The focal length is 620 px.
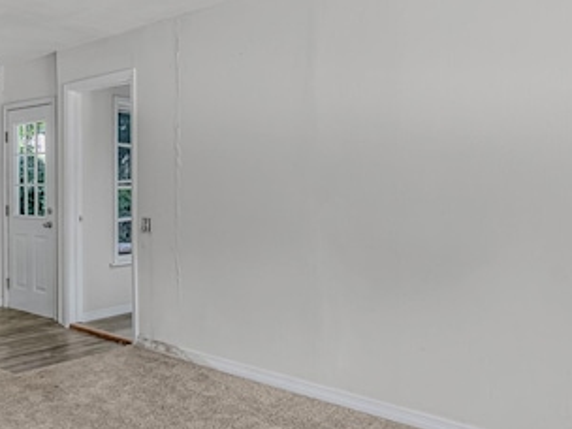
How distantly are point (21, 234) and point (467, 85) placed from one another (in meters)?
4.43

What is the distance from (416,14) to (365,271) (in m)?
1.33

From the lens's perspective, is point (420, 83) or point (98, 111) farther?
point (98, 111)

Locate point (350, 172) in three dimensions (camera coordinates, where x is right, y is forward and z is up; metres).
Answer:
(0.34, 3.39, 0.23)

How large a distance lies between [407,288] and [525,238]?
2.06 feet

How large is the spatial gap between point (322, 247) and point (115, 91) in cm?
292

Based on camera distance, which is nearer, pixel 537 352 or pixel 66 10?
pixel 537 352

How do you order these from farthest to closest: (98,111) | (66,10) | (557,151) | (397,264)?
(98,111) > (66,10) > (397,264) > (557,151)

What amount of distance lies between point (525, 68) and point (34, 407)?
2.96m

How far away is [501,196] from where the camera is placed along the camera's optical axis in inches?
114

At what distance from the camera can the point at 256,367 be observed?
386 centimetres

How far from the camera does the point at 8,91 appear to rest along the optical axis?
227 inches

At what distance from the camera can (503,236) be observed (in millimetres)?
2904

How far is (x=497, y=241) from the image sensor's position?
292cm

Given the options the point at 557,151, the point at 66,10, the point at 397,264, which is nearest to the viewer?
the point at 557,151

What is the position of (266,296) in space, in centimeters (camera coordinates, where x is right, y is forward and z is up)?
(-13, 380, -49)

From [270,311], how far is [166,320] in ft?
3.18

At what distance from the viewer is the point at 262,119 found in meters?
3.77

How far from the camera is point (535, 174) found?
2804mm

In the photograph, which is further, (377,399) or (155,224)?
(155,224)

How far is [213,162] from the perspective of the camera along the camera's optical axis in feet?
13.2

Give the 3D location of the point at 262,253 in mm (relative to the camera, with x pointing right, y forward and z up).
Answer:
(-152, 3812, -233)

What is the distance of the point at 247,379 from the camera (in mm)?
3887
